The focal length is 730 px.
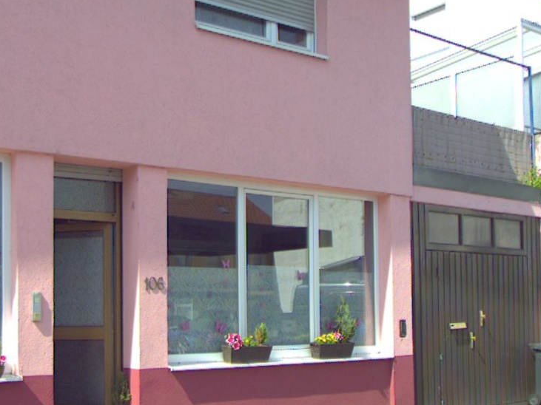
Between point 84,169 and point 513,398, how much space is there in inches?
300

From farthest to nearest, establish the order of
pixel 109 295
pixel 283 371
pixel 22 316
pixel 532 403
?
pixel 532 403 → pixel 283 371 → pixel 109 295 → pixel 22 316

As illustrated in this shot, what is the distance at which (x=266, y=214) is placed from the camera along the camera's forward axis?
1158 centimetres

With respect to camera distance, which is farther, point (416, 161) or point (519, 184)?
point (519, 184)

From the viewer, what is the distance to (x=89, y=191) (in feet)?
24.1

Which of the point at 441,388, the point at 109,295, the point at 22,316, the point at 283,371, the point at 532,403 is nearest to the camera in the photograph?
the point at 22,316

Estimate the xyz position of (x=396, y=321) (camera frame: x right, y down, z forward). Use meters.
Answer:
(1.58, 1.48, 9.74)

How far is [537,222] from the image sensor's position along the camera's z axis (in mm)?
12392

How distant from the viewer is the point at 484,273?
37.0 feet

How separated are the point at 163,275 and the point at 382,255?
356 centimetres

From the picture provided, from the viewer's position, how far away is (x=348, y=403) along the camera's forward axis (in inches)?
357

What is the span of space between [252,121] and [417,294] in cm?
343

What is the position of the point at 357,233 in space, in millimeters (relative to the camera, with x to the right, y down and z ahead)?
(1145, 416, 10254)

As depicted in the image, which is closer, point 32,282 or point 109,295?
point 32,282

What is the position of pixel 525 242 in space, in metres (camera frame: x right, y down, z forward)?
(3.86, 0.65, 12.17)

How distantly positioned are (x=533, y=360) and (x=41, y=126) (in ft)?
28.2

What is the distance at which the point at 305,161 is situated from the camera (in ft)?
29.1

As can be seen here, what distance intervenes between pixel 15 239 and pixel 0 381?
1276 millimetres

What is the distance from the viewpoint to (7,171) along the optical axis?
6.55m

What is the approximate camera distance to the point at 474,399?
10.8 meters

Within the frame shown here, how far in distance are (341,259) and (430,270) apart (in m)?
1.21

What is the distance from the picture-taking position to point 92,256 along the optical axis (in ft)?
24.7

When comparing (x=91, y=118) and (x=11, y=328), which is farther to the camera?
(x=91, y=118)
